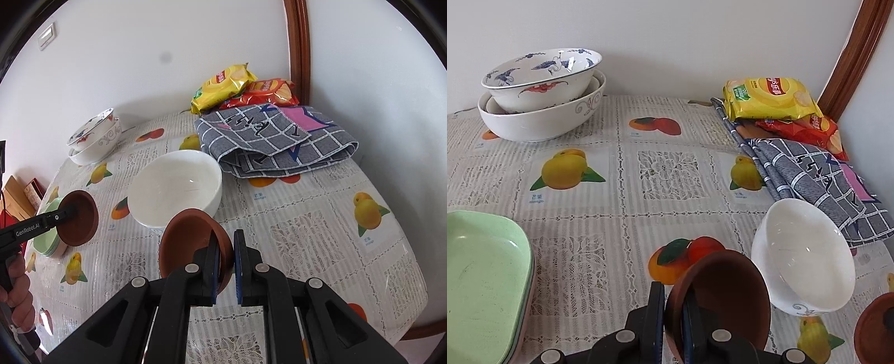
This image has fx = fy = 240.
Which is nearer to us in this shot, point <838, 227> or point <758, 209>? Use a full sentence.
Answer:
Looking at point <838, 227> and point <758, 209>, what sits nearer the lens is point <838, 227>.
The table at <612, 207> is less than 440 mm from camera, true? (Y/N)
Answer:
Y
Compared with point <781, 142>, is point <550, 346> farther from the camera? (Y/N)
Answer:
N
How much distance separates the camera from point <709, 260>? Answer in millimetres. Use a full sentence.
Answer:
The camera sees point <709, 260> at a depth of 110 mm.
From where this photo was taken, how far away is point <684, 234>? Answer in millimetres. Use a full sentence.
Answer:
In camera coordinates, point <684, 234> has a depth of 245 mm.
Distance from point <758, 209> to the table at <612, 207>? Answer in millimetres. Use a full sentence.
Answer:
The Euclidean distance from the table at <612, 207> to point <758, 209> measures 183 mm.
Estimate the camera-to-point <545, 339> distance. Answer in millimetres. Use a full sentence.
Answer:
The depth of point <545, 339> is 142 mm.
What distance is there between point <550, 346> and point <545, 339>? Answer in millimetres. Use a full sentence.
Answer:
The straight-line distance between point <550, 346> and point <545, 339> is 7 mm.
